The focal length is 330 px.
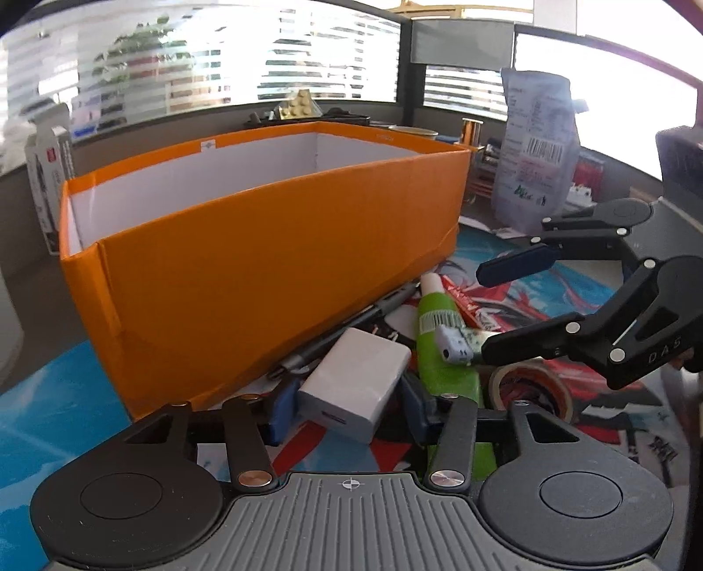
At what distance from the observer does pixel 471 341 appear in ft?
0.56

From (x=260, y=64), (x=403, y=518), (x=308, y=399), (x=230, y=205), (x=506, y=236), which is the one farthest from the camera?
(x=260, y=64)

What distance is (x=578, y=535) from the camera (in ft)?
0.12

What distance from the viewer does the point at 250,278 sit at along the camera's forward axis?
13.4cm

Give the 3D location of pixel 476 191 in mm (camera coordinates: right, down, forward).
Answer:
(185, -168, 448)

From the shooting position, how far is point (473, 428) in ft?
0.26

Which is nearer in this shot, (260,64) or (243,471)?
(243,471)

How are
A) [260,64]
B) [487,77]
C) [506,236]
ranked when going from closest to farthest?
[506,236]
[260,64]
[487,77]

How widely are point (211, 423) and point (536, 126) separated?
0.42m

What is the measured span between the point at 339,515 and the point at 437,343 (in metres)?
0.13

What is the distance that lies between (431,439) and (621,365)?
0.09 meters

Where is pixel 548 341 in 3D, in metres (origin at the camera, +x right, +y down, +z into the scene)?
(0.095, 0.018, 0.138)

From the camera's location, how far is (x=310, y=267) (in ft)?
0.52

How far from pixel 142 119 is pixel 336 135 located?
0.27m

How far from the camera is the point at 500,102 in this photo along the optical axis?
510mm

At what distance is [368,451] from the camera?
14.3 cm

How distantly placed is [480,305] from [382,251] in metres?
0.10

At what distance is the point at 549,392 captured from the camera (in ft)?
0.53

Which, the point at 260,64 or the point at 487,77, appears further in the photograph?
the point at 487,77

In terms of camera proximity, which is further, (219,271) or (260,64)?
(260,64)

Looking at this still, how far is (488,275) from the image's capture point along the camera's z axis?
0.661ft

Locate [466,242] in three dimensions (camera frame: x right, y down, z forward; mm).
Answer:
(120, -64, 329)

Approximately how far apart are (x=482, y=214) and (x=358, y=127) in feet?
0.69
